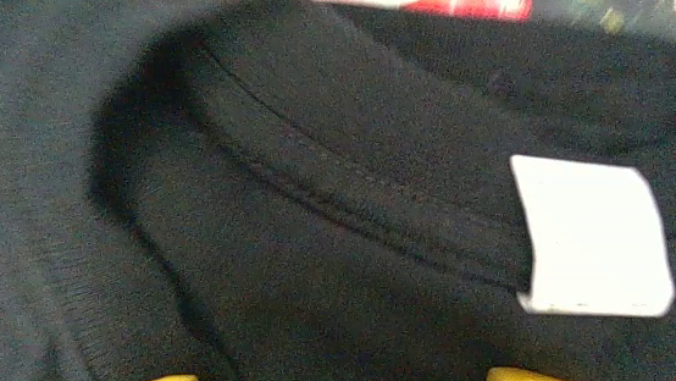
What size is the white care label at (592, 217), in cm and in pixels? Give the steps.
True size ~ 2.7 cm
Edge pixels: (592, 164), (592, 314)
Size in pixels = 314 - 164 = 150 px
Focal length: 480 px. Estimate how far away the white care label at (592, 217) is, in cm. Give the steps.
Distance from the camera = focal length * true size / size in pixels = 480 * 2.7 / 150 = 8.6 cm
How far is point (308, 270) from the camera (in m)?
0.085
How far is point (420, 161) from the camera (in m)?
0.084
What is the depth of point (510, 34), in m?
0.099
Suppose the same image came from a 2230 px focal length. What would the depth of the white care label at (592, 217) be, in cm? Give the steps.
Distance from the camera = focal length * true size / size in pixels = 2230 * 2.7 / 150 = 40.1 cm
